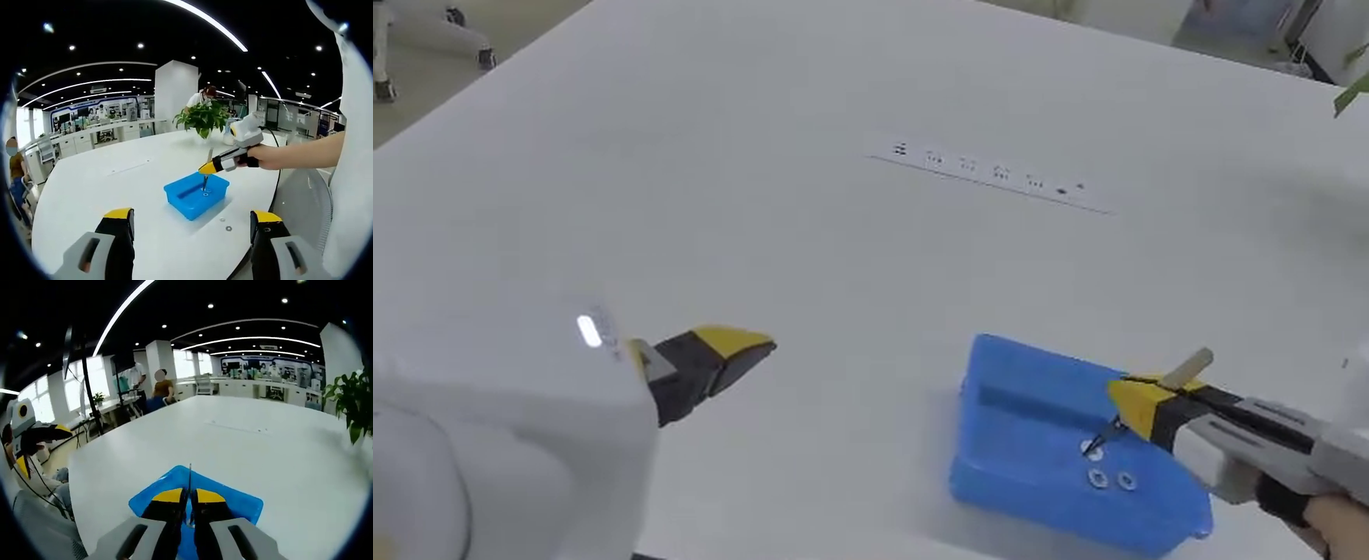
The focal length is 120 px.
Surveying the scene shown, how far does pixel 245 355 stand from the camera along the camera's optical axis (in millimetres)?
4908

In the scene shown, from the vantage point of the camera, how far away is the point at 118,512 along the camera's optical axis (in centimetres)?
17.8

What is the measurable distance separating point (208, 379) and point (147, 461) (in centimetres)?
281.7

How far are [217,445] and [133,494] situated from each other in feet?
0.881

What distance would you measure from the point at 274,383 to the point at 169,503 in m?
2.883

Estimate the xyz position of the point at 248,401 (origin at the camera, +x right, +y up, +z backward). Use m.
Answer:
(0.443, 0.203, -0.802)

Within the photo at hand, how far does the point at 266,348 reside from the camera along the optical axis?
3792 mm

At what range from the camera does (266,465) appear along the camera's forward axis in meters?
0.252

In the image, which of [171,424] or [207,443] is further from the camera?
[171,424]

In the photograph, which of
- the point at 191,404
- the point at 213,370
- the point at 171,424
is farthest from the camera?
the point at 213,370

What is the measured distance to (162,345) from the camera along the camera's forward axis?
3.586m

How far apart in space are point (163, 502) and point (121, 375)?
6.628 ft

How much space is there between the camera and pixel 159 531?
0.044m

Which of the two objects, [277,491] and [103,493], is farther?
[103,493]

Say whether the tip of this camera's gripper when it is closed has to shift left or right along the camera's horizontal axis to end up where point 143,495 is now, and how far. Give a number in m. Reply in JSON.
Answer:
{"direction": "left", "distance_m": 0.077}

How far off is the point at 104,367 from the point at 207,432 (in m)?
4.663

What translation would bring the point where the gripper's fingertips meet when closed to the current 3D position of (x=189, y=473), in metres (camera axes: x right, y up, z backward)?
(-0.002, -0.017, -0.085)

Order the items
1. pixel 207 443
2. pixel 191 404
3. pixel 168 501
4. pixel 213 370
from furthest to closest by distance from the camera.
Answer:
pixel 213 370 > pixel 191 404 > pixel 207 443 > pixel 168 501

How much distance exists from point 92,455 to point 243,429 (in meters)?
0.611

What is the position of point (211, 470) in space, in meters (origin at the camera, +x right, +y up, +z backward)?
(0.056, -0.096, -0.274)

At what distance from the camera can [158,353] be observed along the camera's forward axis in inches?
140.82

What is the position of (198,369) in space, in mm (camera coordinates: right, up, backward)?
(549, 3022, -5677)

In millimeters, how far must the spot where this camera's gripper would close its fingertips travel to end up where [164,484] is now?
97

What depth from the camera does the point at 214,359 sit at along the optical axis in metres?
5.636

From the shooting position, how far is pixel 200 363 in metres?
5.701

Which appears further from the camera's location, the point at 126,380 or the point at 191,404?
the point at 126,380

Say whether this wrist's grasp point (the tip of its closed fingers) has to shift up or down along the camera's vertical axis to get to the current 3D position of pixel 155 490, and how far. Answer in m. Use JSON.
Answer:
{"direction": "down", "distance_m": 0.043}
